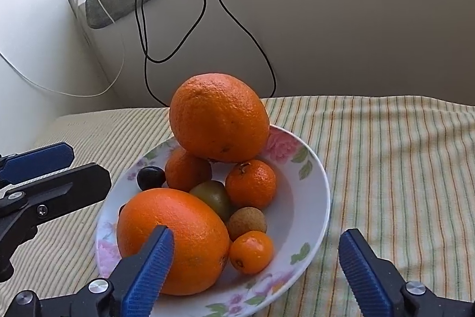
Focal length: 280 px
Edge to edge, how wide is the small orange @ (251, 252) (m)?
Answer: 0.027 m
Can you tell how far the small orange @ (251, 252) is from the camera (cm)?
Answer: 15.1 cm
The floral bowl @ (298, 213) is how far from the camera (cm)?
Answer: 17.7 cm
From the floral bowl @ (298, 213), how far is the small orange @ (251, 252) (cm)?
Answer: 4.4 cm
